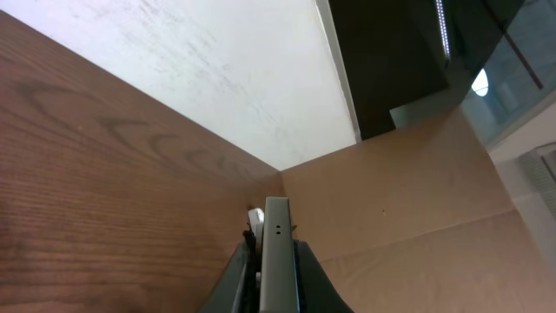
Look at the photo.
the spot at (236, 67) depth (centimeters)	55.6
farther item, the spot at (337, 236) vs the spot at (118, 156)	spot at (337, 236)
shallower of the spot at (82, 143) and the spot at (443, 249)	spot at (82, 143)
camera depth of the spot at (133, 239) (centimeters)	40.8
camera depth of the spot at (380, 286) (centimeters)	101.0
